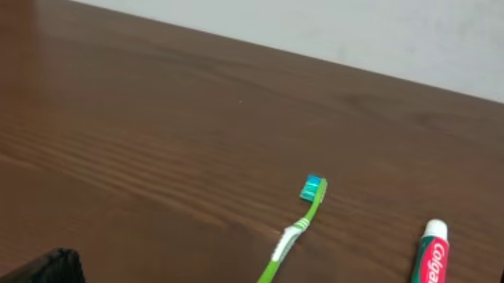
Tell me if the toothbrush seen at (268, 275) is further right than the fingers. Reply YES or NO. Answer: NO
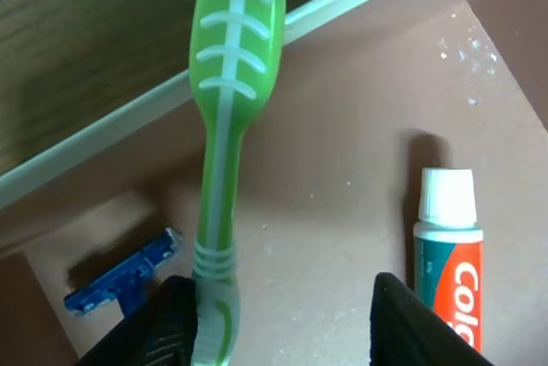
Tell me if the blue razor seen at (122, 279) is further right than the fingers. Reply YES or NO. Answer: NO
